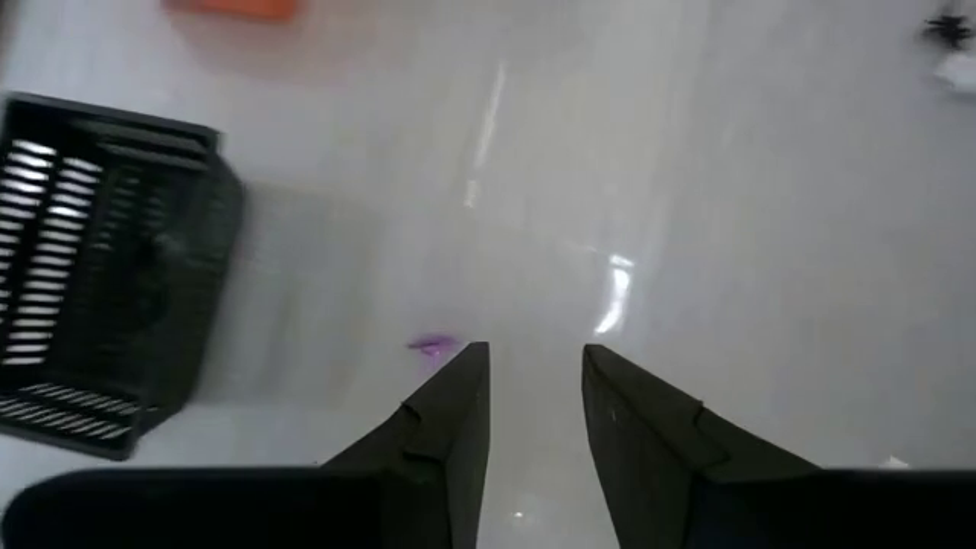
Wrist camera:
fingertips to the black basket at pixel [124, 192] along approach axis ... 19 centimeters
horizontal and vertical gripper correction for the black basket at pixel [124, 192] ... left: 22 centimeters, up: 1 centimeter
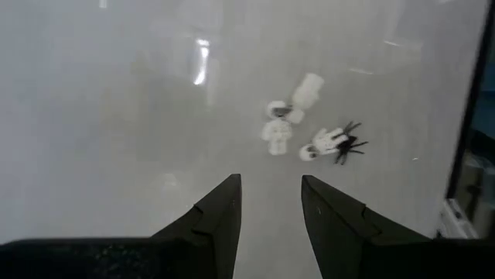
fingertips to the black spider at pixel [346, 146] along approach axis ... 8 centimeters
